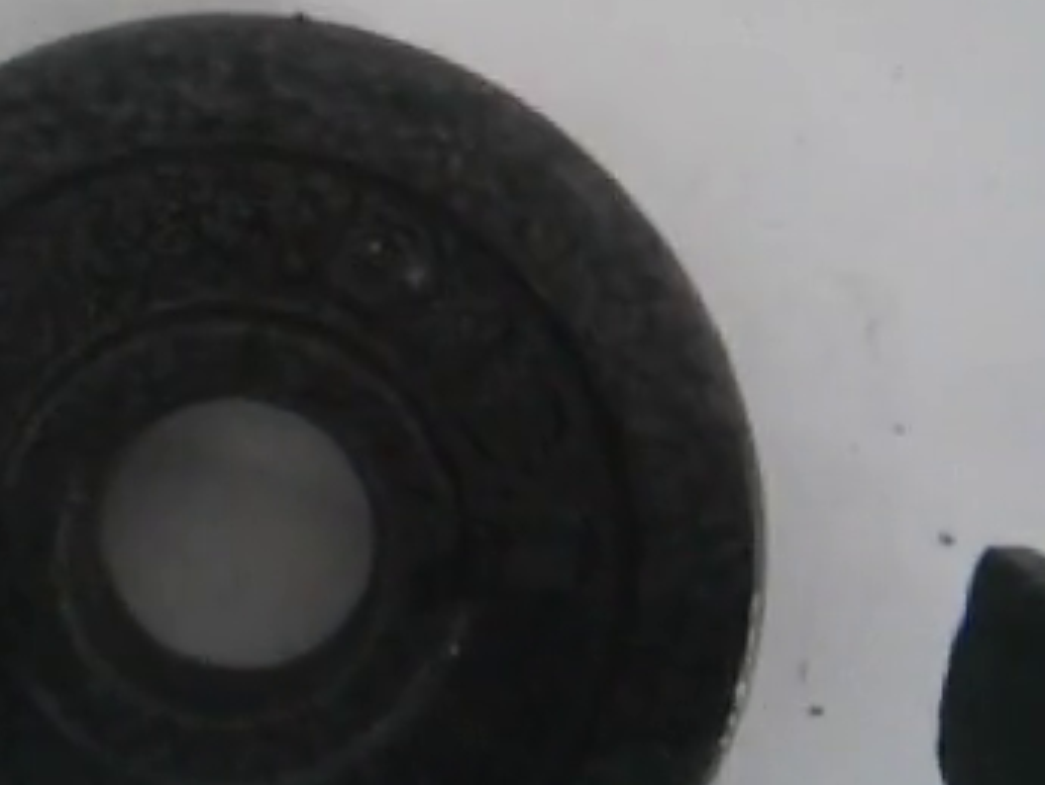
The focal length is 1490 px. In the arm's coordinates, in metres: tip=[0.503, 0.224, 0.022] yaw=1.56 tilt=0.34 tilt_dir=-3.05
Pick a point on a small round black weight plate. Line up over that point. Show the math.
Small round black weight plate: at (437, 350)
Going straight down, the gripper lands at: (367, 607)
Error right in the picture: about 0.006 m
Error up in the picture: about 0.023 m
Picture right, in the arm's axes = (cos(yaw), sin(yaw)) = (cos(1.56), sin(1.56)) = (0.011, 1.000)
Picture up, in the arm's axes = (-sin(yaw), cos(yaw)) = (-1.000, 0.011)
Move = error right * picture right + error up * picture up = 0.006 * (0.011, 1.000) + 0.023 * (-1.000, 0.011) = (-0.023, 0.006) m
Target = tip + move = (0.503, 0.224) + (-0.023, 0.006) = (0.480, 0.230) m
Length of the move = sqrt((-0.023)^2 + 0.006^2) = 0.024 m
Lined up to begin with (within 0.02 m)? 0.024 >= 0.02, so no
